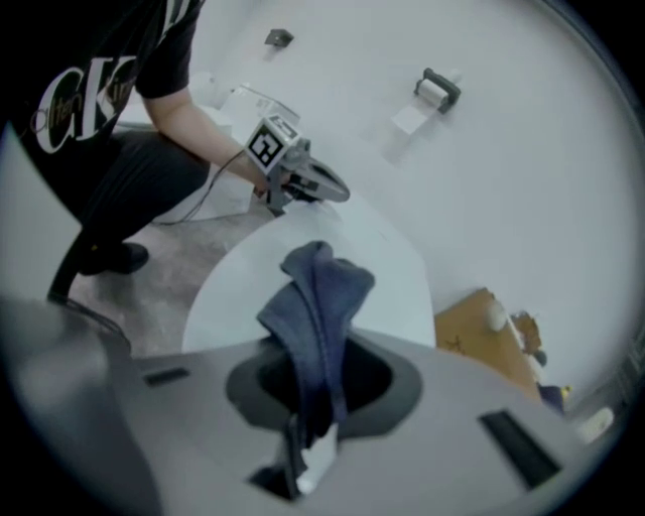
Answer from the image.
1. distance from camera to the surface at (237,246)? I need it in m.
About 0.157 m from the camera.
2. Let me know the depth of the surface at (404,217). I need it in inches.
About 25.2 in.
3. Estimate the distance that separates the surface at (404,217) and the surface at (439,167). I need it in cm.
Estimated: 26.5 cm.
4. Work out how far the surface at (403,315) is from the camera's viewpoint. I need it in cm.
Looks like 25.0 cm.
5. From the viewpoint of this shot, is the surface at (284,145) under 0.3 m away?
Yes
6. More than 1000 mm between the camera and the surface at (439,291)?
No
